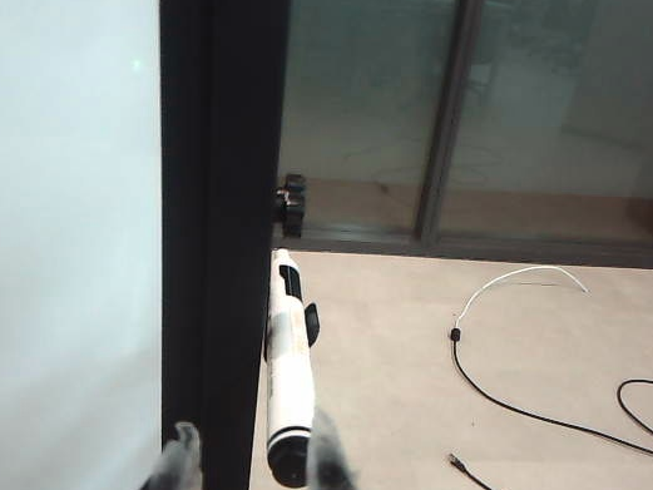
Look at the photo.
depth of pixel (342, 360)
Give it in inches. Approximately 58.8 inches.
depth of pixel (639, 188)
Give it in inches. Approximately 78.2 inches.
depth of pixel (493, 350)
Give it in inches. Approximately 63.6 inches.
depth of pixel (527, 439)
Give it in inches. Approximately 52.6 inches.
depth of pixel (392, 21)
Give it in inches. Approximately 65.5 inches.
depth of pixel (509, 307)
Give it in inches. Approximately 72.0 inches.
